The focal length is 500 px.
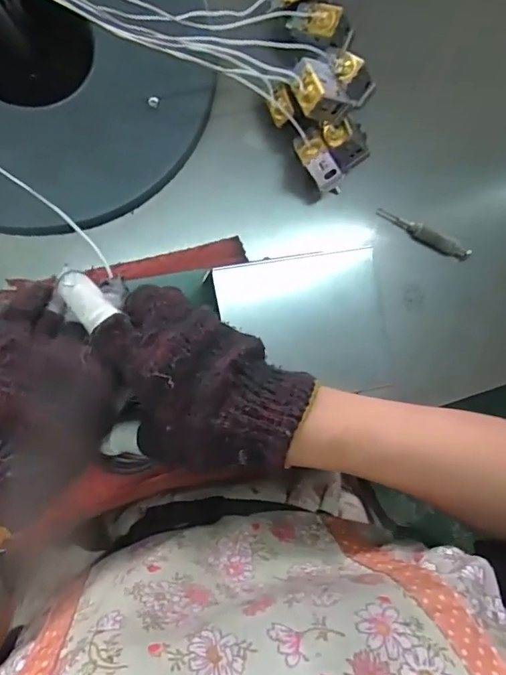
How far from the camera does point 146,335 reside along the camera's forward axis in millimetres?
309

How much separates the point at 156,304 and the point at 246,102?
0.815 feet

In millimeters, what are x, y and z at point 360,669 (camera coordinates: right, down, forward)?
(43, 133, 199)

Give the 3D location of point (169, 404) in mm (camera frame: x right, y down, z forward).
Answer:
(-51, 41, 301)

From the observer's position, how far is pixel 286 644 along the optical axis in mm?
210

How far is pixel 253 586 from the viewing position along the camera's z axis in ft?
0.901

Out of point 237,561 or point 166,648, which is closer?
point 166,648

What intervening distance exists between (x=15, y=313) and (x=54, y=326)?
0.082 feet

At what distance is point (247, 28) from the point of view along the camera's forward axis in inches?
16.80

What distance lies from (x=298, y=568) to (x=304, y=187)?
13.42 inches

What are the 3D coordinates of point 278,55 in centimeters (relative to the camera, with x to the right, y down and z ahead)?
(2.1, -23.5, 41.5)

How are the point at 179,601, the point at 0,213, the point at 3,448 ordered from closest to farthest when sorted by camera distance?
the point at 179,601 → the point at 3,448 → the point at 0,213

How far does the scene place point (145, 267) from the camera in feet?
1.448

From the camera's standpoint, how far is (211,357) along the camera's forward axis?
30.9 centimetres

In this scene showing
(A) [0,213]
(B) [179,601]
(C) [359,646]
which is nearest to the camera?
(C) [359,646]

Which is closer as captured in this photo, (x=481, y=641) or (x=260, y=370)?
(x=481, y=641)

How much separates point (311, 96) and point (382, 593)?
355mm

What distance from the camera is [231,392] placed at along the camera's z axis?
30.0 cm

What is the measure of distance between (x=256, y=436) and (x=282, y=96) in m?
0.300

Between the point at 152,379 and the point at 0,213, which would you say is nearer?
the point at 152,379

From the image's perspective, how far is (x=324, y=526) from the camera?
33.3 cm

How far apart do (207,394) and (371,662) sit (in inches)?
6.13

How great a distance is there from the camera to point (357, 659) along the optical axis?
0.202 metres
